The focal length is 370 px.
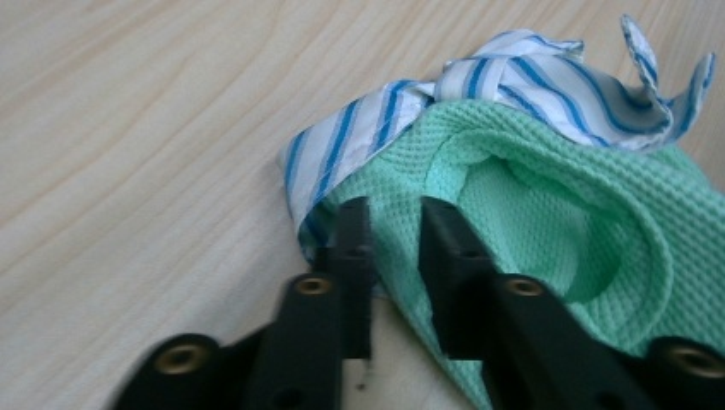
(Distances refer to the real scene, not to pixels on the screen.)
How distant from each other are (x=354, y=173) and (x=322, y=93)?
0.06 meters

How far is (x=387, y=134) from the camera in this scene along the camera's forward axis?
10.6 centimetres

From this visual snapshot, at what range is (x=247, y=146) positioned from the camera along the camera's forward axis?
0.453 ft

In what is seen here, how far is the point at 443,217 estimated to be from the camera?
0.09 m

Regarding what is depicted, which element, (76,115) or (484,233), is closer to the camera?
(484,233)

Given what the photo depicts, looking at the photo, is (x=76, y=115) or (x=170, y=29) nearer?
(x=76, y=115)

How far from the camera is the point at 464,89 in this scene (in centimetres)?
11.3

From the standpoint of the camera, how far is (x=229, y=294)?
0.385ft

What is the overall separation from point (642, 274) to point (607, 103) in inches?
2.03

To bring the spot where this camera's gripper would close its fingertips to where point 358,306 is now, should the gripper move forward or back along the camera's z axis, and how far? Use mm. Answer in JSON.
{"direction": "back", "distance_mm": 41}

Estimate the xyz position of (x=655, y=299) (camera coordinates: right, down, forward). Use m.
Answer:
(0.072, 0.023, 0.091)

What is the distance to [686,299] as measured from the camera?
0.09 m

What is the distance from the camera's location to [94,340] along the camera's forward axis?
10.8cm

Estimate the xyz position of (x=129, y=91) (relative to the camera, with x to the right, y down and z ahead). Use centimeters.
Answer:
(-8.9, -4.3, 14.0)

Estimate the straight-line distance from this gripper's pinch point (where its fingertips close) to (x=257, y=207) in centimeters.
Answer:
4.9

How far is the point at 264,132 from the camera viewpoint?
0.14 m

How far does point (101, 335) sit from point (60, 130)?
75 millimetres

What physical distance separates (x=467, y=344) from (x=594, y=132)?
7.6 centimetres

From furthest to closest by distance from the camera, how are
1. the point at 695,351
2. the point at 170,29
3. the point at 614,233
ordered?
the point at 170,29, the point at 614,233, the point at 695,351

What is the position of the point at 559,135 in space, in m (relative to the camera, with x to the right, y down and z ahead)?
(0.055, -0.019, 0.103)

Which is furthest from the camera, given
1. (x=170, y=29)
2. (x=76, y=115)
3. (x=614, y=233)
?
(x=170, y=29)

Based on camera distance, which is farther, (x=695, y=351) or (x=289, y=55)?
(x=289, y=55)

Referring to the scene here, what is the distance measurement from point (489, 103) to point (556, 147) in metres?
0.02

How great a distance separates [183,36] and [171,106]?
35mm

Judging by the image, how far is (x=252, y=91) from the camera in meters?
0.15

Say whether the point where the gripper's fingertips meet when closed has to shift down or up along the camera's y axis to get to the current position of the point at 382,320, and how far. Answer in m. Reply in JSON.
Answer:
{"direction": "down", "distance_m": 0.029}

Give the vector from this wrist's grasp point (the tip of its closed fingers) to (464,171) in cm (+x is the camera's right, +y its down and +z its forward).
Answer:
(2.2, -1.8, 0.4)
